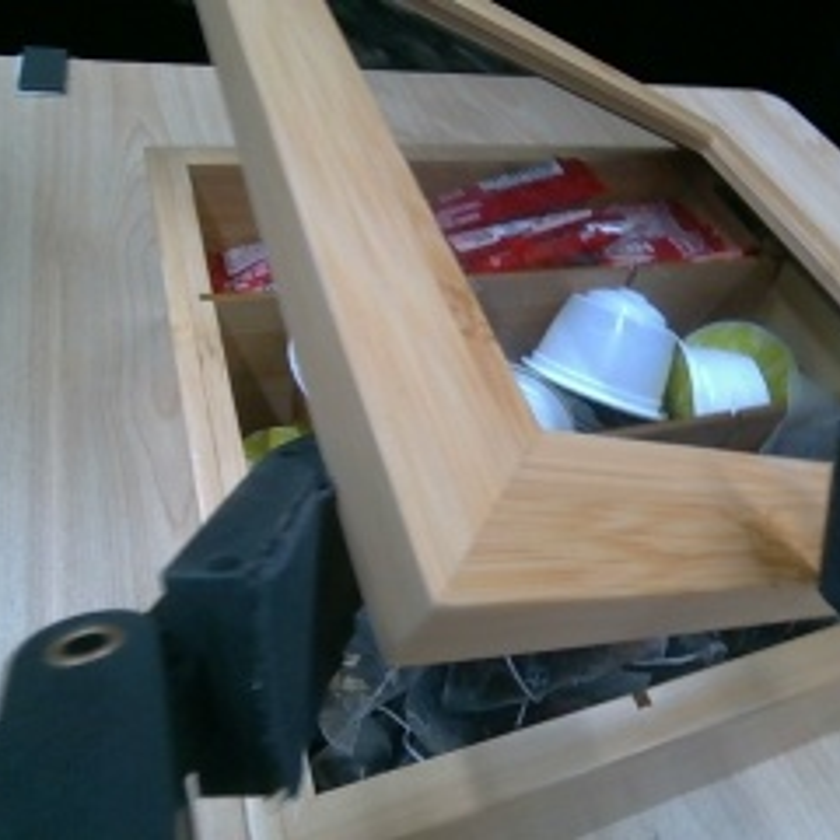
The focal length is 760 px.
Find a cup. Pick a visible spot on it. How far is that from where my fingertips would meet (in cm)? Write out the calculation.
Where the fingertips would meet: at (586, 478), depth ≈ 11.2 cm
Cup: at (603, 355), depth ≈ 23.8 cm
Ahead = object depth - fingertip depth = 23.8 - 11.2 = 12.6 cm
Right of the fingertips ≈ 1.5 cm
Down from the fingertips ≈ -2.9 cm
Distance = √(ahead² + right² + down²) = √(12.6² + 1.5² + (-2.9)²) = 13.0 cm
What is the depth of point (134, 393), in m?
0.274
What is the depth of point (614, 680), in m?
0.177
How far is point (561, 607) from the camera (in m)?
0.081
